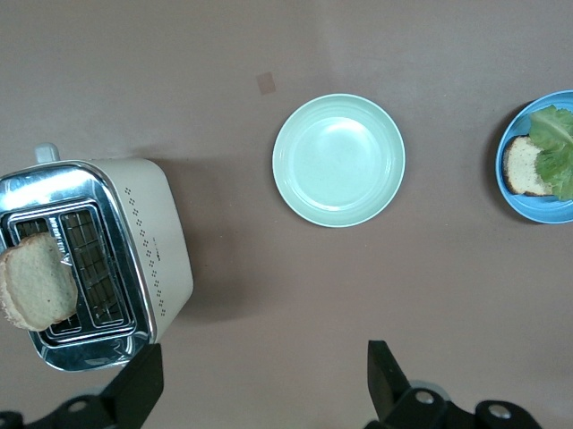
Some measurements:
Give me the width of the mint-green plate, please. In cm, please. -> ~19.8 cm
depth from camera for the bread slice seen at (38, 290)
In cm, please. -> ~37.8 cm
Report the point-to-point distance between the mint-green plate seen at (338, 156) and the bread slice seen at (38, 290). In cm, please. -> ~42.3 cm
